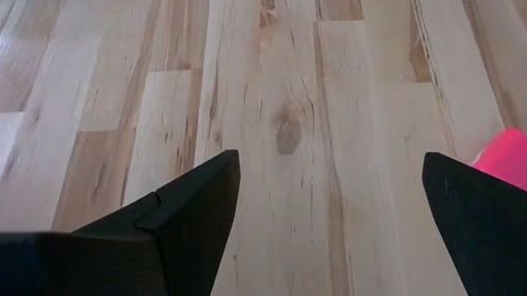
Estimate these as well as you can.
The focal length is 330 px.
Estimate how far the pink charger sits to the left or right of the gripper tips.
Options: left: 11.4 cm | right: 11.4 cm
right: 11.4 cm

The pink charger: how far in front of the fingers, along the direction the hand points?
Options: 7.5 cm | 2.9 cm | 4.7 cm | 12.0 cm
7.5 cm

